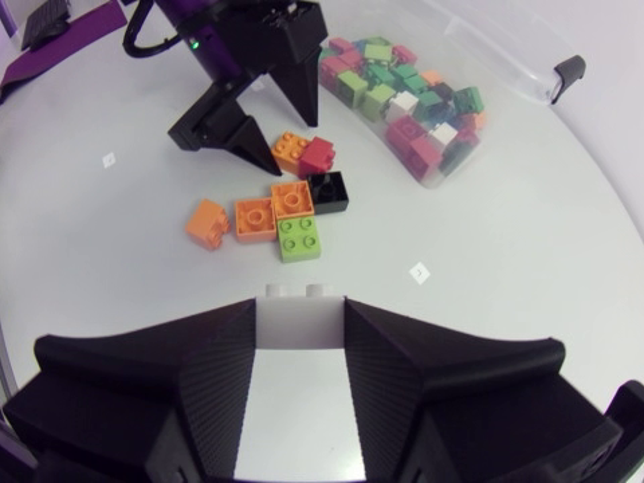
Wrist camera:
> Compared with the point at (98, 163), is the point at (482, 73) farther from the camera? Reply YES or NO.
NO
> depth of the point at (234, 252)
around 253 millimetres
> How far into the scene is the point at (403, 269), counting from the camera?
around 264 millimetres
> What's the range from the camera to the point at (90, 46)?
around 364 millimetres
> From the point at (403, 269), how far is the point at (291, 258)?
around 99 millimetres
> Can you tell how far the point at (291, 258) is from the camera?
around 242 millimetres
